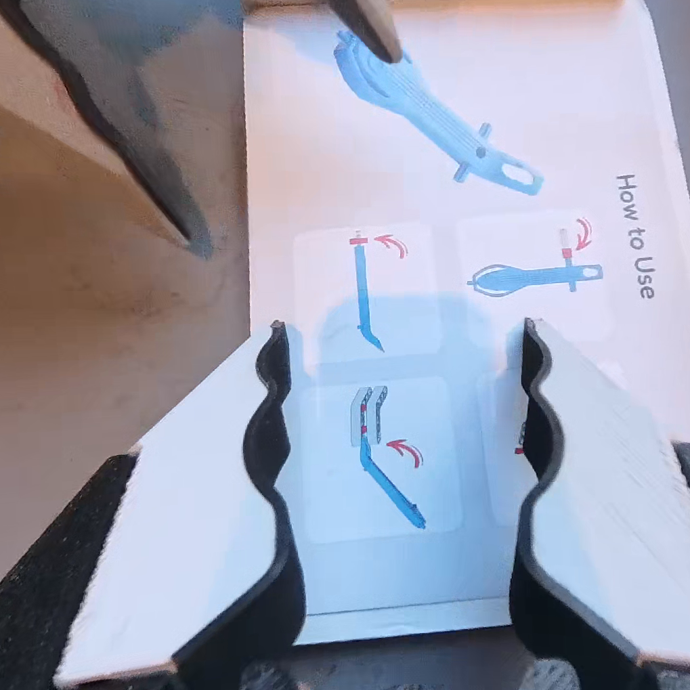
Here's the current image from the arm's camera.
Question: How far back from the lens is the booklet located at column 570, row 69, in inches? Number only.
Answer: 6.8

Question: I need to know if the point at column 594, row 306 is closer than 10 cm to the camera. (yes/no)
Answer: no

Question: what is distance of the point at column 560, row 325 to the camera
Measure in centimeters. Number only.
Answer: 15.0

